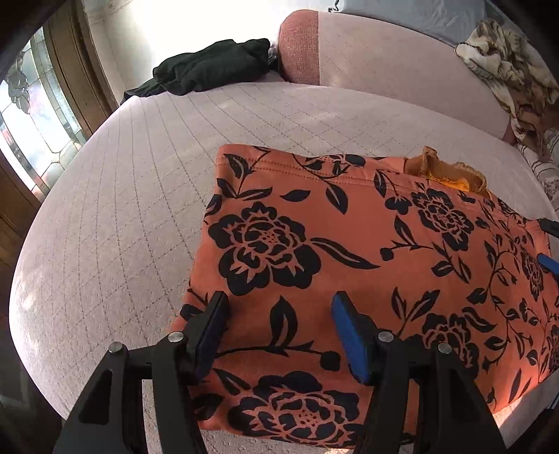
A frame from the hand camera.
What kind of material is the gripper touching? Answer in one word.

Fabric

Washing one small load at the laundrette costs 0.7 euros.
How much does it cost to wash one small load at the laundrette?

It costs 0.7 euros.

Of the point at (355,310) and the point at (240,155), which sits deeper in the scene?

point at (240,155)

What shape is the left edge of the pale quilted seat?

Rounded, a smooth curve

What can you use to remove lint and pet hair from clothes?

A sticky lint roller

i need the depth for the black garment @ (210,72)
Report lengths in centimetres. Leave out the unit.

32.7

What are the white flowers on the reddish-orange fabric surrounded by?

The flowers are black, with black leaves and stems.

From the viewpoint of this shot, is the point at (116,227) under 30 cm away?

yes

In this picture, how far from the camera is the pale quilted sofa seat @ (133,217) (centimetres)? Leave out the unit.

19.6

